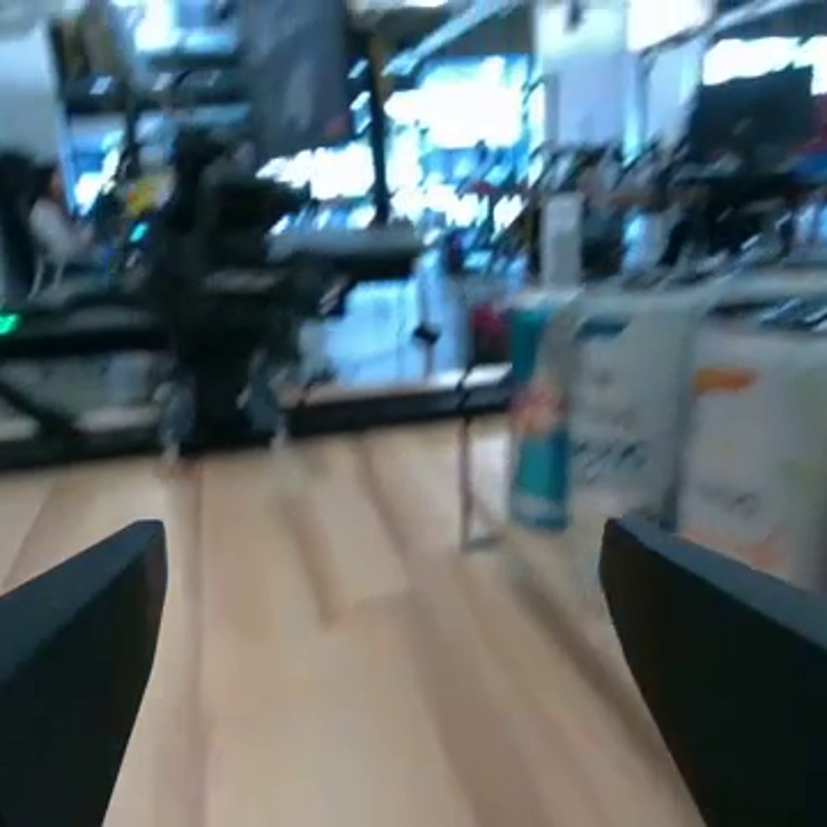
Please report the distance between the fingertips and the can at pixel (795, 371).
I estimate 6.8 inches.
